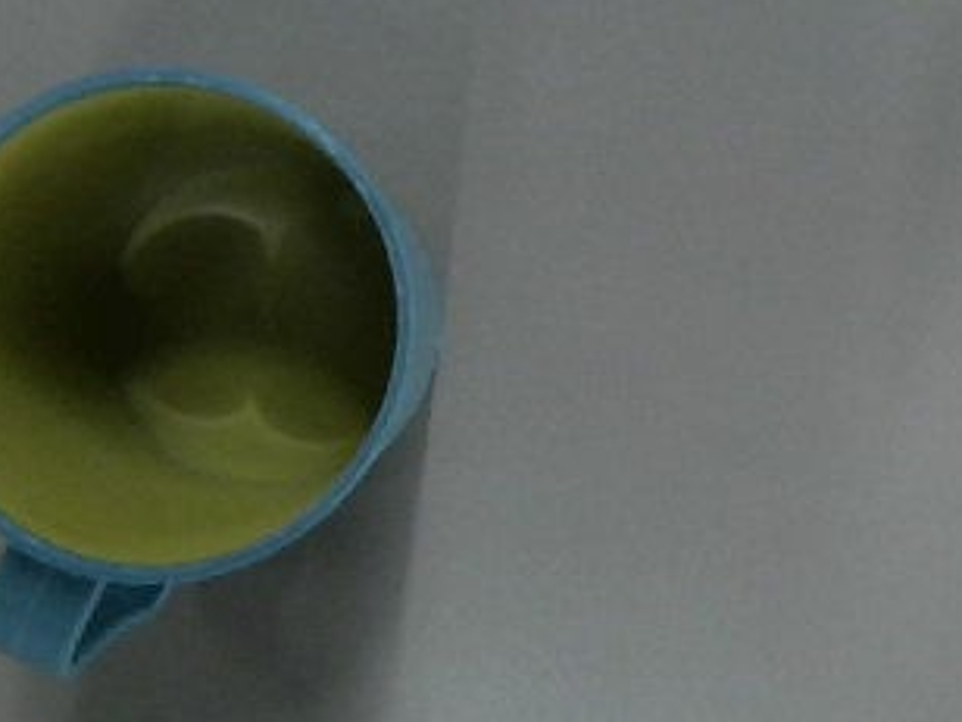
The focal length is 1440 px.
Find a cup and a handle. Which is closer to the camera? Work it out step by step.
Cup: pixel (170, 314), depth ≈ 33.0 cm
Handle: pixel (51, 617), depth ≈ 25.4 cm
Depths: 25.4 < 33.0
Answer: handle
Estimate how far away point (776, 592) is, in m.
0.343
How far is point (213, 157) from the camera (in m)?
0.317
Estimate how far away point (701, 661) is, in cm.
34.3
